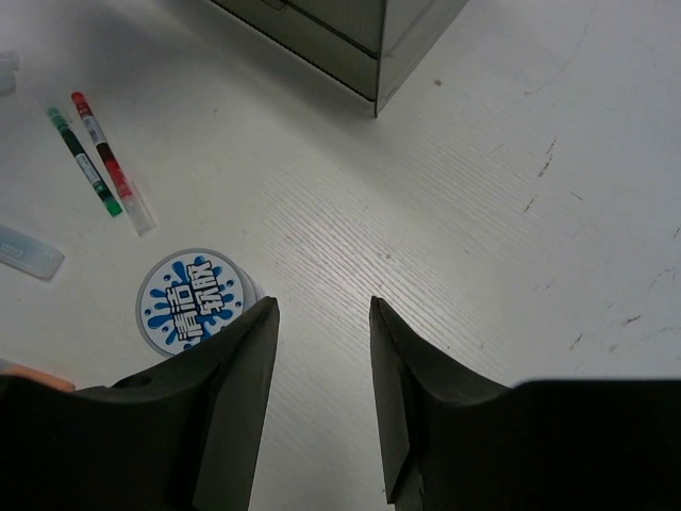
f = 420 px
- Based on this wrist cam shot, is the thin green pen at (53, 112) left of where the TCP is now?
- yep
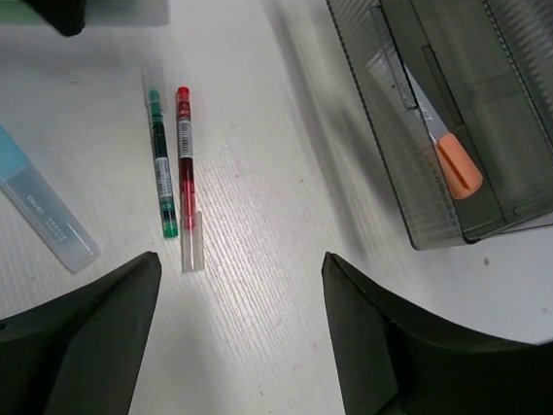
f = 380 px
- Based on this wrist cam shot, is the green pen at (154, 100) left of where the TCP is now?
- yep
